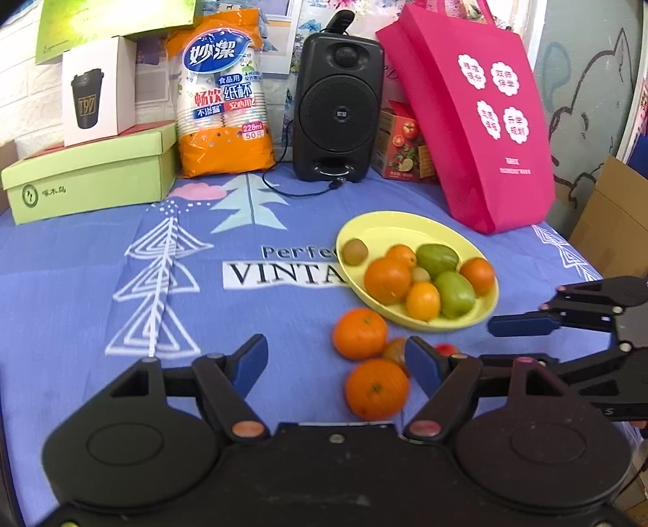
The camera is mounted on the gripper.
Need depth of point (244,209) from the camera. I'd estimate 36.1 cm.
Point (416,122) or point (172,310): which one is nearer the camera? Point (172,310) sits closer.
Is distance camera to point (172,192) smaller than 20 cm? No.
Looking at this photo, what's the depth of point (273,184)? The depth is 42.2 cm.
